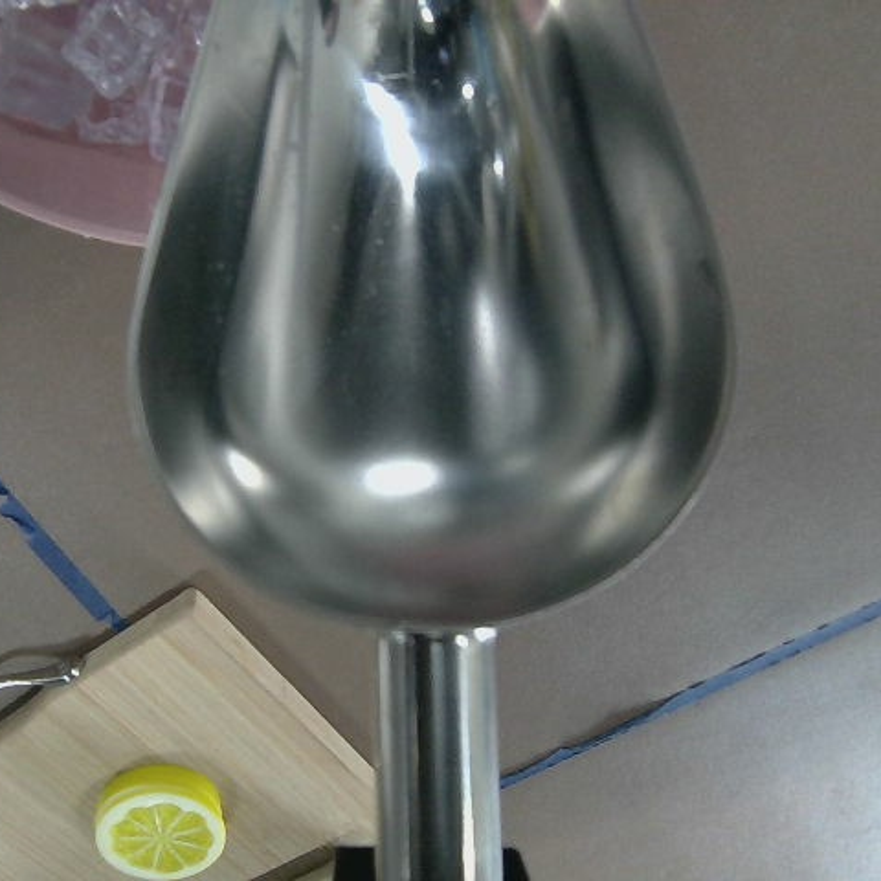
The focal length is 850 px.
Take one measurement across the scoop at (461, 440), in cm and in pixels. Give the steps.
Physical span ≈ 8.3 cm
Opposite edges: (151, 440), (713, 440)
Apparent span = 713 − 151 = 562 px
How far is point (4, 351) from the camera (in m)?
0.322
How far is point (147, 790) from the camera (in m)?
0.385
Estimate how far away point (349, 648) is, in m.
0.398
